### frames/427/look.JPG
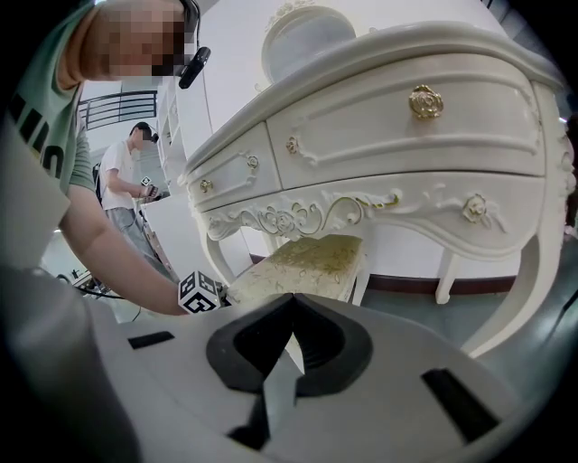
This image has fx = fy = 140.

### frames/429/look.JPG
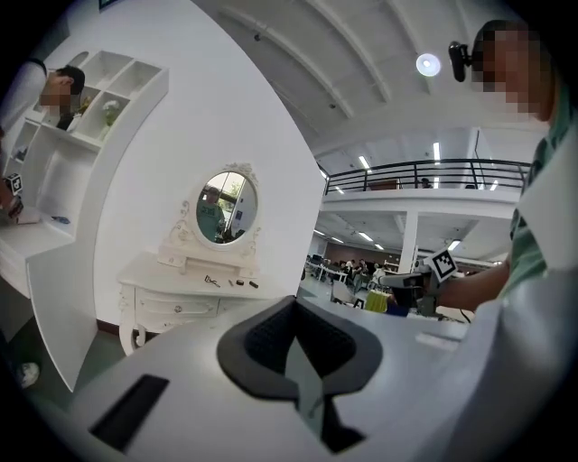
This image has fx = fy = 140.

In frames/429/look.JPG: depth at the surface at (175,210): 0.754 metres
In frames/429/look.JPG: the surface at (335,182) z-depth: 4.194 metres
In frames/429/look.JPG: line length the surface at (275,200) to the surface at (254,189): 0.236 metres
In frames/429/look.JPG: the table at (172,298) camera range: 0.457 metres
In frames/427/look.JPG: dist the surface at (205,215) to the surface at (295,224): 0.310 metres
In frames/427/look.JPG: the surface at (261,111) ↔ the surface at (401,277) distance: 0.807 metres
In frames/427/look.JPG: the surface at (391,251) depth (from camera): 0.539 metres
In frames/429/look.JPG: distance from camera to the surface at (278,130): 1.196 metres
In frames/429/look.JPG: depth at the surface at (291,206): 1.401 metres
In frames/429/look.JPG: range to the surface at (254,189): 1.108 metres
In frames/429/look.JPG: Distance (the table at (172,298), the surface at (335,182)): 4.618 metres
